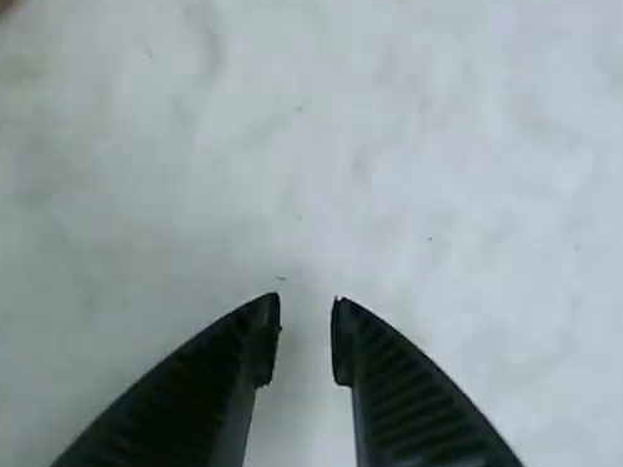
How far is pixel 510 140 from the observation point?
154mm

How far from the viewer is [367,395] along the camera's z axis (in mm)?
102

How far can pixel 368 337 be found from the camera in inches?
4.68

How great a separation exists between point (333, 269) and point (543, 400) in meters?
0.065

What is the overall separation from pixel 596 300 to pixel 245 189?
9.9cm

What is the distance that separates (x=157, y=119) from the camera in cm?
15.3

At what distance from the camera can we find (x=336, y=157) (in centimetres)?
15.3

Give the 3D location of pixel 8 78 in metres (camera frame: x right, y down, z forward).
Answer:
(-0.081, -0.041, 0.154)

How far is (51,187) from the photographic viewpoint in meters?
0.150

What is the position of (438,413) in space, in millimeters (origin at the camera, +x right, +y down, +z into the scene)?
(22, 31, 96)

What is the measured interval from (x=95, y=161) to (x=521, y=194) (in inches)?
4.50

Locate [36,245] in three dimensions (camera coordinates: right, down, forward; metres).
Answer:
(-0.071, 0.003, 0.148)

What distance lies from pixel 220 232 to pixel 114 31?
62 mm

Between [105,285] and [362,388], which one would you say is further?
[105,285]

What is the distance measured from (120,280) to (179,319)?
0.018m

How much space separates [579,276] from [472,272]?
29 millimetres

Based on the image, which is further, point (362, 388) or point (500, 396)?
point (500, 396)

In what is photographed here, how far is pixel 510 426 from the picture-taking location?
14.5cm

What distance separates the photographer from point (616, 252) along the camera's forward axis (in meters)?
0.151

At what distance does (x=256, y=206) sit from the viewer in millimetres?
151
